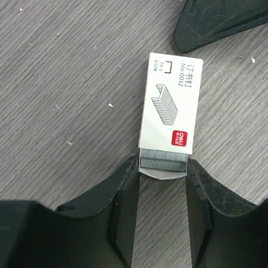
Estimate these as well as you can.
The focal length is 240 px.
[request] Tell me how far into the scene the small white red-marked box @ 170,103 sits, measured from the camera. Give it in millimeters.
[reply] 136
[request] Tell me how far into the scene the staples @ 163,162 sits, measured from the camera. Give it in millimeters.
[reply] 136
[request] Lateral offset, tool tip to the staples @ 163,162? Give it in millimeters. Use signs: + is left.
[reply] -2
